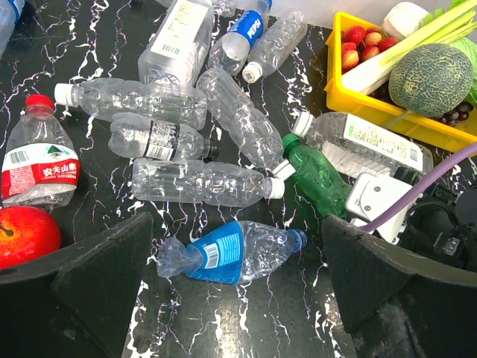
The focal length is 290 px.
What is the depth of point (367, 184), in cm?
26.9
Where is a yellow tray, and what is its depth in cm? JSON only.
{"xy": [421, 128], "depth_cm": 55.5}
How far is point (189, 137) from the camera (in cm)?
41.7
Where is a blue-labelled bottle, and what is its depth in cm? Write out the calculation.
Position in the image: (242, 251)
Edges: (232, 221), (232, 284)
Size in the image = 284 - 221 = 63 px
True size ~ 8.2 cm
Distance from the camera = focal length * true size / size in the image = 290 * 8.2 / 63 = 37.7 cm
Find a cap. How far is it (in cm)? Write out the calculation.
Position in the image: (252, 72)
Edges: (245, 78), (259, 64)
Size in the image = sqrt((259 - 245)**2 + (78 - 64)**2) = 20 px
True size ~ 3.5 cm
Distance from the camera = focal length * true size / size in the image = 290 * 3.5 / 20 = 50.8 cm
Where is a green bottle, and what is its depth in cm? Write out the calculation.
Position in the image: (317, 177)
Edges: (299, 187), (330, 164)
Size in the image = sqrt((330 - 299)**2 + (187 - 164)**2) = 39 px
True size ~ 5.9 cm
Distance from the camera = focal length * true size / size in the image = 290 * 5.9 / 39 = 43.9 cm
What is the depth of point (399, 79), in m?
0.479
